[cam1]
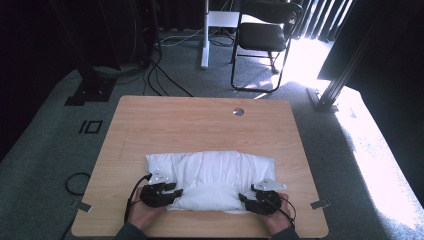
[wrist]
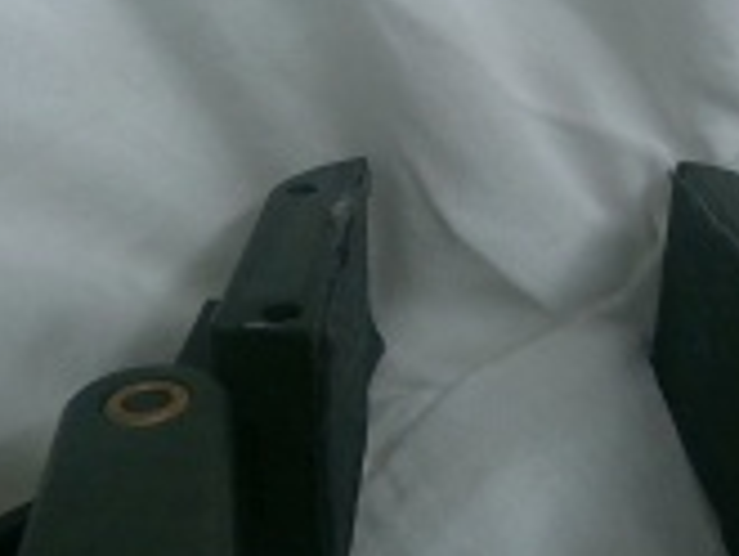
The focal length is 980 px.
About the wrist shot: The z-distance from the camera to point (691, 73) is 13.1 cm.
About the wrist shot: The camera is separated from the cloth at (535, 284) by 11.5 cm.
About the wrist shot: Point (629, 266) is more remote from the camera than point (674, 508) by 2.2 cm.
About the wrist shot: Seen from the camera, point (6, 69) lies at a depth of 10.8 cm.
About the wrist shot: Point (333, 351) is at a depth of 8.3 cm.
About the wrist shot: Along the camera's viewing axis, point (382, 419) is 10.8 cm out.
